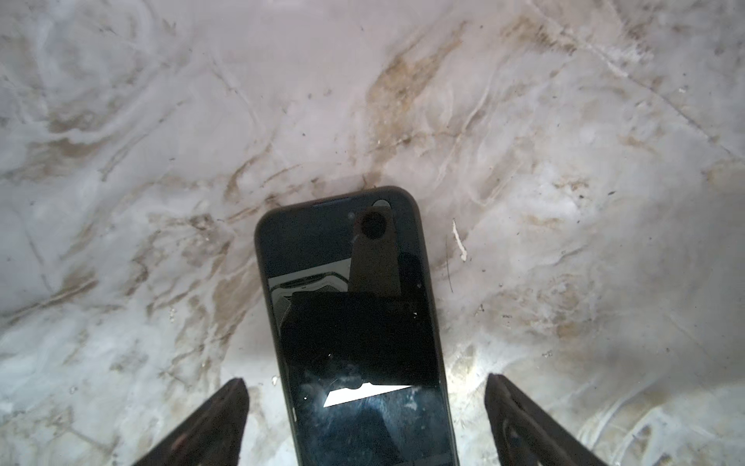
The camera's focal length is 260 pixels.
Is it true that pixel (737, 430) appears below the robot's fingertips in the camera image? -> Yes.
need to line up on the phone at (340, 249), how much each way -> 1.1 cm to the left and 3.4 cm up, then it's aligned.
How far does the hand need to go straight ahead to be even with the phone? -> Roughly 4.2 cm.
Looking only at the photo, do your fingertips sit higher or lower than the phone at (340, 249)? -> The fingertips are lower in the photo.
